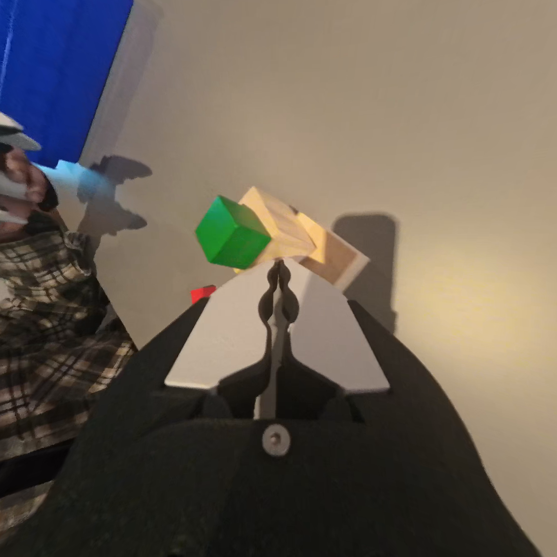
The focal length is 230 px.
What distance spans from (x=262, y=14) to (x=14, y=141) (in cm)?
26.3

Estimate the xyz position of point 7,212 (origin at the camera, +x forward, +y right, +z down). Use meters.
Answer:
(0.185, -0.214, -0.052)

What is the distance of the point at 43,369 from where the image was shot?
330 millimetres

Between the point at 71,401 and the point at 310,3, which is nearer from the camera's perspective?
the point at 310,3

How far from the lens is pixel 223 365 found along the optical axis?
2.69 inches

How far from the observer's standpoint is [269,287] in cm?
10.1

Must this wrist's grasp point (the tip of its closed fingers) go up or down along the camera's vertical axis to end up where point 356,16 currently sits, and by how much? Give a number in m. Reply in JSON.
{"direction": "up", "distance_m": 0.202}

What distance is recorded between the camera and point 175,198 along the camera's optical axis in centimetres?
29.9

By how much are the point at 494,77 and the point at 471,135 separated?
0.117ft

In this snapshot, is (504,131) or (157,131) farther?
(157,131)

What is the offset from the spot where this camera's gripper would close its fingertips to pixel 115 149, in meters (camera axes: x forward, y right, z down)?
(0.219, -0.253, -0.191)

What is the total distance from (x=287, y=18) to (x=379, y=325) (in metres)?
0.293

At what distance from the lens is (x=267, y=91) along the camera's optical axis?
23.0cm

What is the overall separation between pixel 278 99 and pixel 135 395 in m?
0.264

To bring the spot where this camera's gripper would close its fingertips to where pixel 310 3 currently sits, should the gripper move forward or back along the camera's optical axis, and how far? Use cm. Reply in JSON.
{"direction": "forward", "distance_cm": 6.4}

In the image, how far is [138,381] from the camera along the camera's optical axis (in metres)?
0.064

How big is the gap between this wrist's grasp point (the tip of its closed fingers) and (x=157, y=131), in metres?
0.299

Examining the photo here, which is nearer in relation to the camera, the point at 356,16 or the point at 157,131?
the point at 356,16

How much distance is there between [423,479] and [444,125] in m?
0.208

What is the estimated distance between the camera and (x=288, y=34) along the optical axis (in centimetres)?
21.8

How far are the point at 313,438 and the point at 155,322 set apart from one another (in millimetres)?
330

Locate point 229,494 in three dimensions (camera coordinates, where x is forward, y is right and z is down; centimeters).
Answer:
(4.2, -0.9, 3.9)

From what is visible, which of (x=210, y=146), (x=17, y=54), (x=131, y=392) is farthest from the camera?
(x=17, y=54)

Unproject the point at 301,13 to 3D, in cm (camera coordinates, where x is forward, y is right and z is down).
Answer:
(21.1, 2.1, -23.9)

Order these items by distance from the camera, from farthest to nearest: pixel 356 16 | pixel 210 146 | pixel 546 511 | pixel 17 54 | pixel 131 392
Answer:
pixel 17 54 > pixel 210 146 > pixel 356 16 > pixel 546 511 > pixel 131 392

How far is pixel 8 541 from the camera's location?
22.0 cm

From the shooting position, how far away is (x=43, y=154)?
37.5 cm
